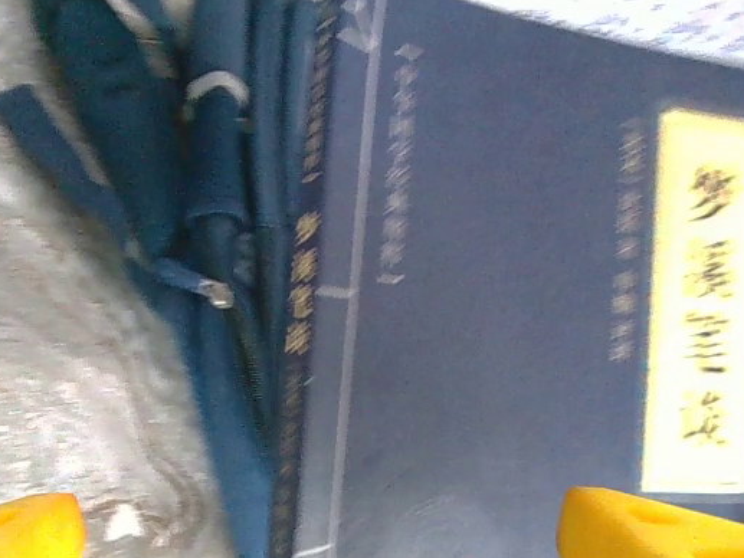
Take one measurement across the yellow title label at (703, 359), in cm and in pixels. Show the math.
Actual size ≈ 9.1 cm
Edge pixels: (697, 492), (715, 115)
Size in pixels = sqrt((715 - 697)^2 + (492 - 115)^2) = 377 px
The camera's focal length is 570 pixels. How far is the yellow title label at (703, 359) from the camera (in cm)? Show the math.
Depth = focal length * actual size / size in pixels = 570 * 9.1 / 377 = 13.8 cm
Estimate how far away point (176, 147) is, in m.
0.313
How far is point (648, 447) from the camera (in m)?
0.131
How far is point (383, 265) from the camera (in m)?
0.114
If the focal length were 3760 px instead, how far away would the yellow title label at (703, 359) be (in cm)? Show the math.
Depth = focal length * actual size / size in pixels = 3760 * 9.1 / 377 = 90.8 cm
